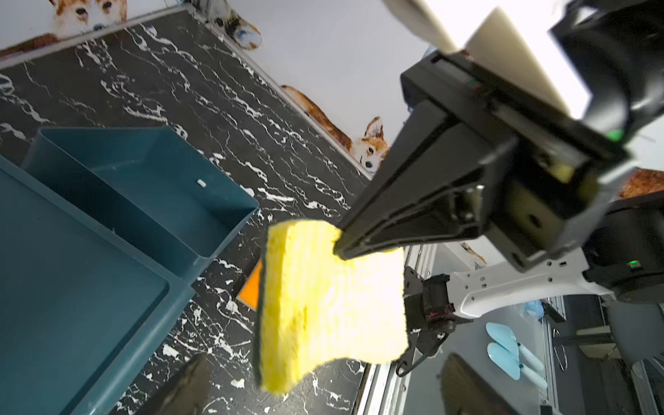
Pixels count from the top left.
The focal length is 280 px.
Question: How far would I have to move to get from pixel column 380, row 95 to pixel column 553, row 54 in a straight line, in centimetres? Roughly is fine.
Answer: Roughly 60 centimetres

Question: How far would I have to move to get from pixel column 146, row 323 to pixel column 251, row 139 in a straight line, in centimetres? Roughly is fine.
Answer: Roughly 43 centimetres

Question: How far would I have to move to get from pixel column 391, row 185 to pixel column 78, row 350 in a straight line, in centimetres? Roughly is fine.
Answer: Roughly 20 centimetres

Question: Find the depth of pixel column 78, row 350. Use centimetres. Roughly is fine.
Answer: Roughly 16 centimetres

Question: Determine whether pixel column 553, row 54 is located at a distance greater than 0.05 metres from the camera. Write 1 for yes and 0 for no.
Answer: 1

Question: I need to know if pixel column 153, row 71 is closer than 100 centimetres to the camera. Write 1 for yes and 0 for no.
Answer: 1

